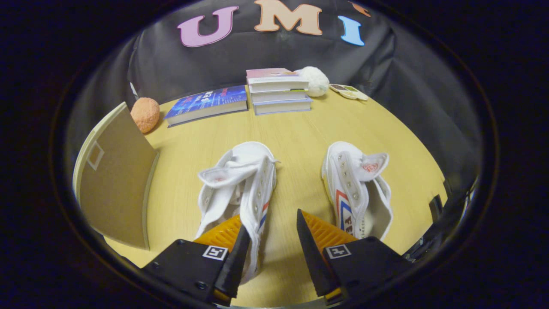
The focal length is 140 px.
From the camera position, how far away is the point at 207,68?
0.499 meters

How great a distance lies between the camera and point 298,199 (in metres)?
0.208

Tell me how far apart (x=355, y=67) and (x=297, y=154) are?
815 mm

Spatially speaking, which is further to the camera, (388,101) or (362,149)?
(388,101)

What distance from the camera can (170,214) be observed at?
178 millimetres

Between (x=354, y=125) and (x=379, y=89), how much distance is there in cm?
74.2

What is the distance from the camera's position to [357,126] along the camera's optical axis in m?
0.347

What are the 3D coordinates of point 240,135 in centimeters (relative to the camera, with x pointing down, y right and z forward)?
(-6.4, -8.6, 31.3)

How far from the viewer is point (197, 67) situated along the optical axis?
0.471m

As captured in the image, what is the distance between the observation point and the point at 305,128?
1.098 ft

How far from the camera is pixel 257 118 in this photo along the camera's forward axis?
1.192 feet

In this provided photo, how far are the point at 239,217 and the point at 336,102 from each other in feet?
1.700

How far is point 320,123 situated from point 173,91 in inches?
31.25

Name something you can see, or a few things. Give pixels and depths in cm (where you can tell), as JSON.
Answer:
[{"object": "blue book", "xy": [207, 103], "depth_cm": 35.1}, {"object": "white fluffy ball", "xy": [315, 81], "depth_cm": 38.8}, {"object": "orange ball", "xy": [145, 113]}, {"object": "wooden table", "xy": [300, 128], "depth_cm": 33.3}]

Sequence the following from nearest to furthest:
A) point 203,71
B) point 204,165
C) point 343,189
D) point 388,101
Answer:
point 343,189 < point 204,165 < point 203,71 < point 388,101

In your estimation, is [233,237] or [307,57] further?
[307,57]

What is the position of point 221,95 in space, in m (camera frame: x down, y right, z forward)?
(-0.240, -0.183, 0.387)

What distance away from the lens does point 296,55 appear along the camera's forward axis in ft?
1.724
